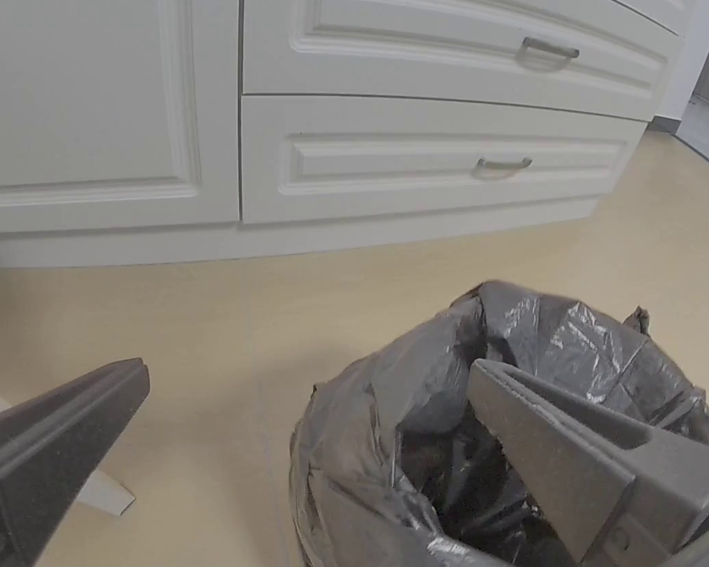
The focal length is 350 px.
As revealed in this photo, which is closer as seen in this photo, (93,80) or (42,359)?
(93,80)

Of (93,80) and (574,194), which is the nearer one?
(93,80)

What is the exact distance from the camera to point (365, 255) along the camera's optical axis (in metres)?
0.575

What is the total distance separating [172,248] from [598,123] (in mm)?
737

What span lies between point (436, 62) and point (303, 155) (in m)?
0.194

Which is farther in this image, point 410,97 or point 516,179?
point 516,179

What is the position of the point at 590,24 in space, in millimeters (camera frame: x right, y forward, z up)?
(351, 364, 334)

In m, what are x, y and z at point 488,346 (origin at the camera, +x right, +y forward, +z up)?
(0.078, 0.207, -0.038)

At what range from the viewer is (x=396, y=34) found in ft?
1.026

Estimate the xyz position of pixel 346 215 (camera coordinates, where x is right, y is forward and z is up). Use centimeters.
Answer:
(-1.1, 50.3, 9.6)

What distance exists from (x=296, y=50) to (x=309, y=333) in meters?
0.340

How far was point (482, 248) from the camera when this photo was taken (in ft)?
2.094

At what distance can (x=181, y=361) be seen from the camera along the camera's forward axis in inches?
15.74

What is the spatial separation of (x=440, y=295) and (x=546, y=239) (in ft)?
1.050

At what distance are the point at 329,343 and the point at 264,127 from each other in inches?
10.94

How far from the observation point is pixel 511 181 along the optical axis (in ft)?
1.850

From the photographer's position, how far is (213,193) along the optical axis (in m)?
0.402

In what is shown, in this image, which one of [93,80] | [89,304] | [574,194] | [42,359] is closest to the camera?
[93,80]

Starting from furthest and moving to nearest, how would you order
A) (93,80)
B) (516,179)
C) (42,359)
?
(516,179) → (42,359) → (93,80)

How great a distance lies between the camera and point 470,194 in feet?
1.811

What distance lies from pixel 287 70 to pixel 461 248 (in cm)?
43.8

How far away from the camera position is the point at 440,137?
0.445 metres

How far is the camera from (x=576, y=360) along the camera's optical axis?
0.219 metres
